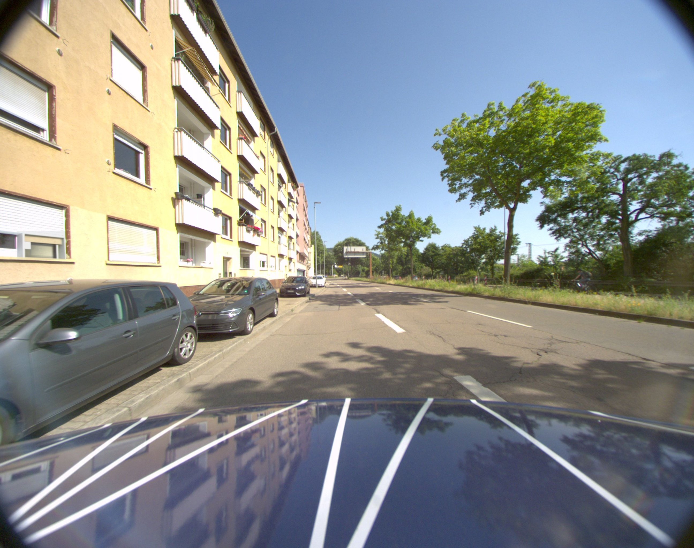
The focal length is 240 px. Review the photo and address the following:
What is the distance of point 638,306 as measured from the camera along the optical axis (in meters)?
7.08

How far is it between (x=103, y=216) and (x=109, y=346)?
6.60 m

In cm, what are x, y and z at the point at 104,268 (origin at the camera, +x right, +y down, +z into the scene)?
(-702, -24, 703)

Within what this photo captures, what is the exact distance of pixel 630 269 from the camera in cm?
1885

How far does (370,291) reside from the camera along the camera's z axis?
22.3 metres

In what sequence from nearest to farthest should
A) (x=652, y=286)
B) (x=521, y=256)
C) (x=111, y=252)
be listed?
1. (x=111, y=252)
2. (x=652, y=286)
3. (x=521, y=256)

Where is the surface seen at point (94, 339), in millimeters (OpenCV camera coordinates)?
(-2928, 730, 2814)

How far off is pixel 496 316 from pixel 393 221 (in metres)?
23.8

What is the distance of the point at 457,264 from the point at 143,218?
4825cm

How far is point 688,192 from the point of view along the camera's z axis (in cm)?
1780

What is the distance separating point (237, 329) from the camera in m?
5.65

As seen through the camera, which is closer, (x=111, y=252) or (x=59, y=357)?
(x=59, y=357)

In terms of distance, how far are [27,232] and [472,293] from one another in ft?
57.3

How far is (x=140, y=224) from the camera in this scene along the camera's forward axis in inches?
326

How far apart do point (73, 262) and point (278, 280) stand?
18977mm

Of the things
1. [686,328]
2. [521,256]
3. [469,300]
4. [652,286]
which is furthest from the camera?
[521,256]

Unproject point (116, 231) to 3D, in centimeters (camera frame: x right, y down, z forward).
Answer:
(-718, -140, 755)

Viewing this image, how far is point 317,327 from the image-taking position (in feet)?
26.3

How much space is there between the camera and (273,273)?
907 inches

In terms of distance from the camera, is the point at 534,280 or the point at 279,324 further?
the point at 534,280

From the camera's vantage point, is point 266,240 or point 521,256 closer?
point 266,240

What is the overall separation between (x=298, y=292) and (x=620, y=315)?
14.5m

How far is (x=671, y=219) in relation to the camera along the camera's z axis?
18030 mm
